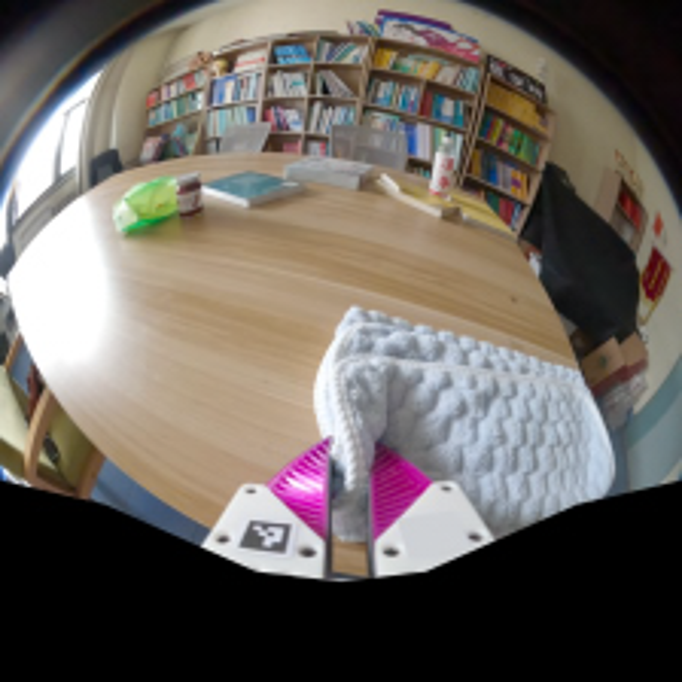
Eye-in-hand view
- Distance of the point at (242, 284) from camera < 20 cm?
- No
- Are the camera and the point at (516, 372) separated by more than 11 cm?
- Yes
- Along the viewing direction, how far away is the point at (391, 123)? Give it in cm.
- ~144.8 cm
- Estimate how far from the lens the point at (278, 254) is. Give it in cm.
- ~36.7 cm
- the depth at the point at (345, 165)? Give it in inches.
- ~26.5 in
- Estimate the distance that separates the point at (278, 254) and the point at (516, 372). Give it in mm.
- ~344 mm
